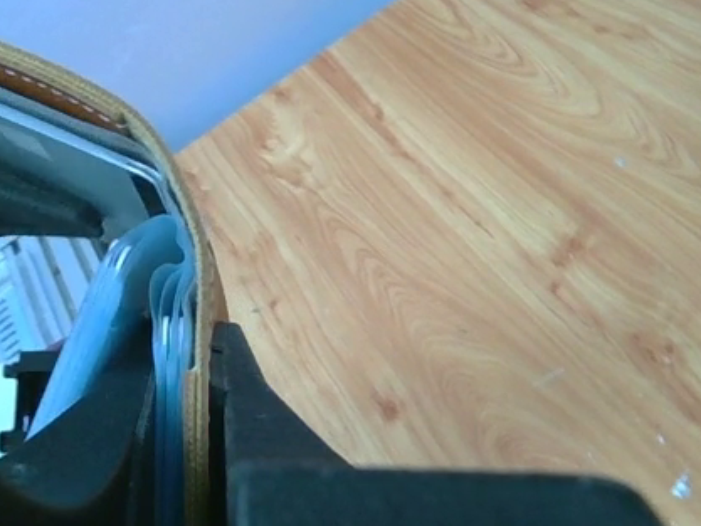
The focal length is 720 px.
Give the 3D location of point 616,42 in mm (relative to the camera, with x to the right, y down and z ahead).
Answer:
(209, -177, 618)

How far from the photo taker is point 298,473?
35 millimetres

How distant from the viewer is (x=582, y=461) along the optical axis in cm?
46.5

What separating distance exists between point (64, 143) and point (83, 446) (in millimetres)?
64

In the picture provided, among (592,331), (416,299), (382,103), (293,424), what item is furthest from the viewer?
(382,103)

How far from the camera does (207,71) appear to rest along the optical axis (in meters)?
0.694

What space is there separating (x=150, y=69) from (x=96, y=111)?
22.91 inches

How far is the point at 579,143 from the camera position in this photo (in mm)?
578

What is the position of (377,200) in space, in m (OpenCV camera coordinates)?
(0.020, -0.051, 0.604)

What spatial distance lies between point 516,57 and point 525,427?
0.319 m

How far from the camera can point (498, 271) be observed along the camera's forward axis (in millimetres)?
543

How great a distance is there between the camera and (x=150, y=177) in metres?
0.122

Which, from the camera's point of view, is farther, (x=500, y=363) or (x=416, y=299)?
(x=416, y=299)

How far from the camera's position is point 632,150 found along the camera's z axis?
1.848 ft

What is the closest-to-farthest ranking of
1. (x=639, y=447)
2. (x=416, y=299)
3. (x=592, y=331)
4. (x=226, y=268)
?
(x=639, y=447)
(x=592, y=331)
(x=416, y=299)
(x=226, y=268)

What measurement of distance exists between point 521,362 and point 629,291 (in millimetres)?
83

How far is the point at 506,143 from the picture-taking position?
1.959 ft

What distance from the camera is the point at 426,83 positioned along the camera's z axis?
2.146 ft

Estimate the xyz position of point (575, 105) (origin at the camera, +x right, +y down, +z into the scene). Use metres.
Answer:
(0.172, -0.124, 0.597)

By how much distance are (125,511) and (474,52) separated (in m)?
0.640

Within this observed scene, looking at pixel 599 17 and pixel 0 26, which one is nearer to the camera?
pixel 0 26

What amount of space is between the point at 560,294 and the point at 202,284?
1.471 ft
